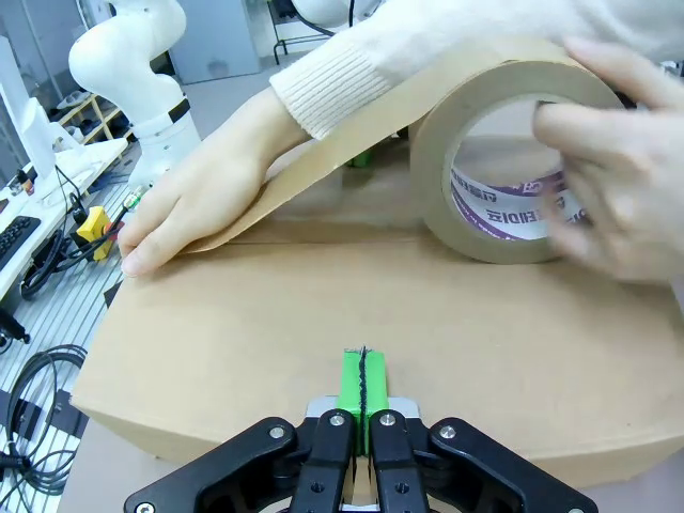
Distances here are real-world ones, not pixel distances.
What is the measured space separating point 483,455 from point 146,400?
16.6 centimetres

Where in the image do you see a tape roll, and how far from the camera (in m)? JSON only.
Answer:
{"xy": [502, 160], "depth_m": 0.257}

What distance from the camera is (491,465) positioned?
0.261 feet

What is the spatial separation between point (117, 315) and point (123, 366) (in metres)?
0.04

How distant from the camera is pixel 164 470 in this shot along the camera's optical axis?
9.67 inches

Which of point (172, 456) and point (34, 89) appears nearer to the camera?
point (172, 456)

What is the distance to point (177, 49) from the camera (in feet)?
10.40

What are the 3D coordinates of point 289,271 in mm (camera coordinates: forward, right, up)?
(220, -31, -3)

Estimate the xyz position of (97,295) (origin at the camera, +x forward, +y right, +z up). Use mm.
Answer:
(599, -440, -52)

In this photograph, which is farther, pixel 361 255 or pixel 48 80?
pixel 48 80

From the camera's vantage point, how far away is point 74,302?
59.7 centimetres

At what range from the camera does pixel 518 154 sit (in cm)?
25.9

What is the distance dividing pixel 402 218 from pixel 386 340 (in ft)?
0.30

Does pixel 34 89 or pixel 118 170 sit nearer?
pixel 118 170

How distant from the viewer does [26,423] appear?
0.42 m

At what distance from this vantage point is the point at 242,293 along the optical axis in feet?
0.69

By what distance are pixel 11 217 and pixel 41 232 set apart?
0.28 m

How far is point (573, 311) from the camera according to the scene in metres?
0.16
